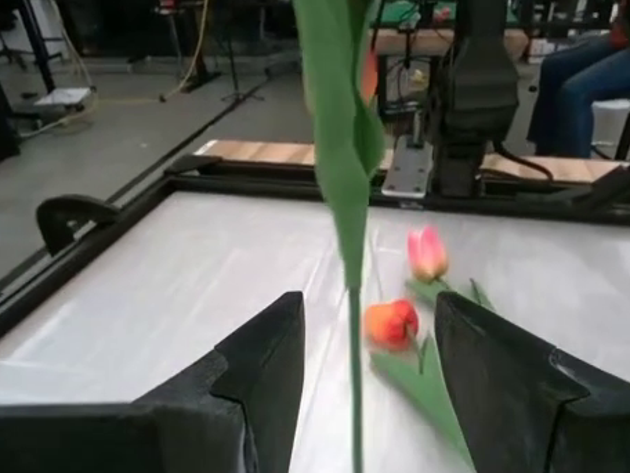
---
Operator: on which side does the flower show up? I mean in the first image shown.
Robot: right
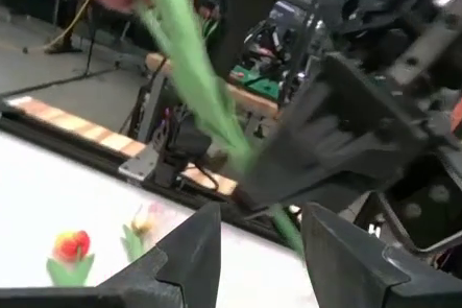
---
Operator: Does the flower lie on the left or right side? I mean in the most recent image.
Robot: left
